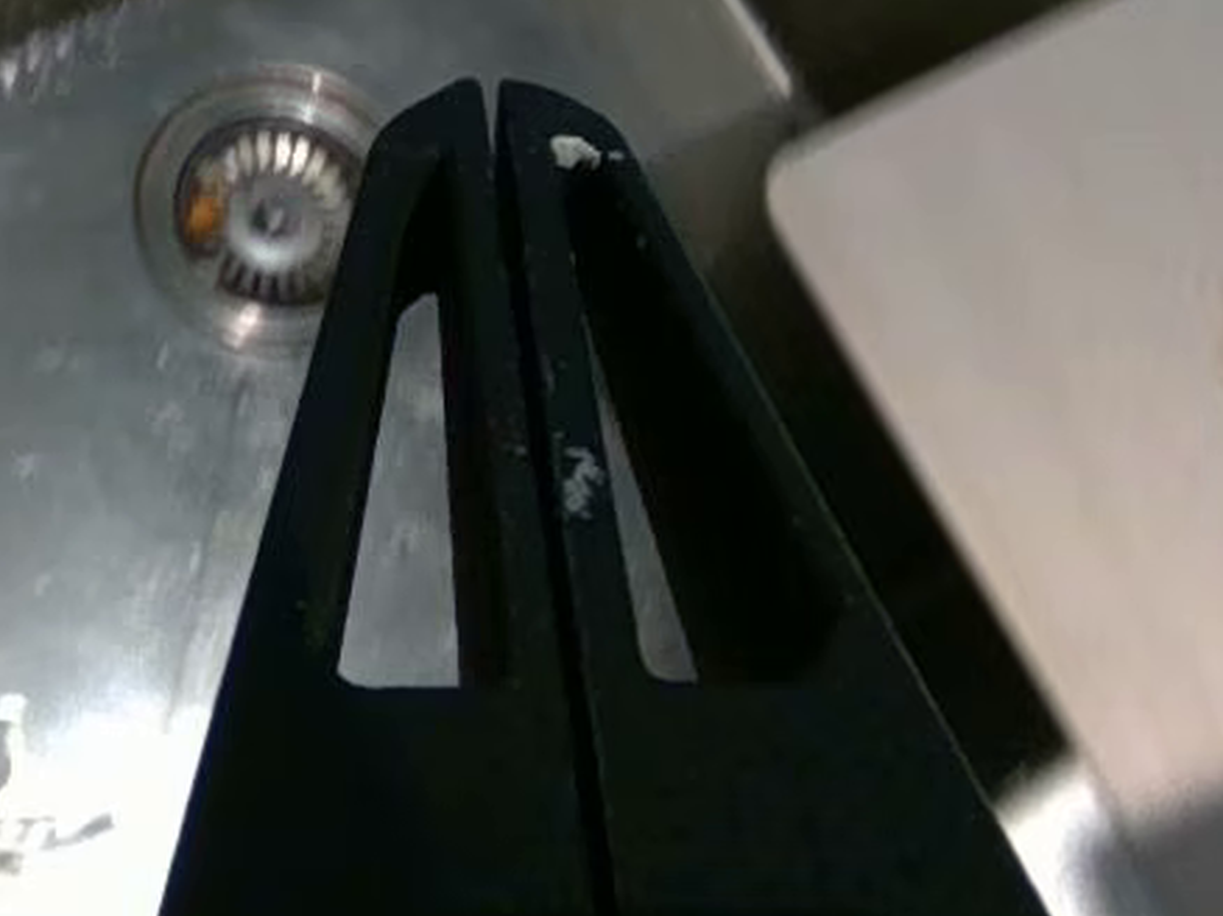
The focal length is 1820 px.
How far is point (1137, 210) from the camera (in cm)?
54.1
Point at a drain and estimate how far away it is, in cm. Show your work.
Pixel: (252, 152)
Endpoints: (207, 327), (277, 72)
Apparent size = √((277 - 207)² + (327 - 72)²) = 264 px
Actual size ≈ 11.0 cm
Depth = focal length · actual size / apparent size = 1820 · 11.0 / 264 = 75.8 cm
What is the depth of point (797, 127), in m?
0.785
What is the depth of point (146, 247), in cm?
70.7
